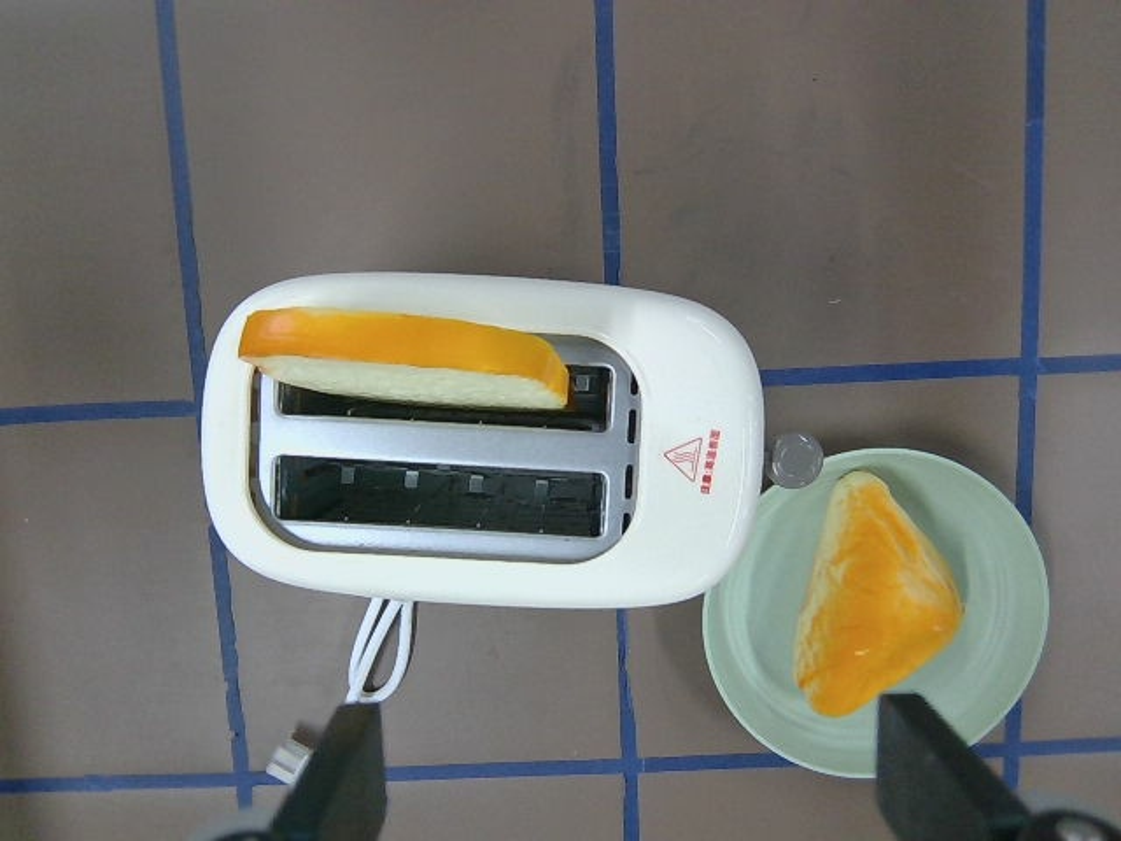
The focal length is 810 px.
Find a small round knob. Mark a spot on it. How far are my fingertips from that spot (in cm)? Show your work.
Where the fingertips would meet: at (625, 719), depth ~ 16.0 cm
Small round knob: at (797, 459), depth ~ 33.5 cm
Ahead = object depth - fingertip depth = 33.5 - 16.0 = 17.5 cm
Right of the fingertips ~ 8.3 cm
Down from the fingertips ~ -4.1 cm
Distance = sqrt(ahead**2 + right**2 + down**2) = sqrt(17.5**2 + 8.3**2 + (-4.1)**2) = 19.8 cm
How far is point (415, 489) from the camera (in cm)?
38.1
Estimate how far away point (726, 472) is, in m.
0.314
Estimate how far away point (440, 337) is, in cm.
23.7
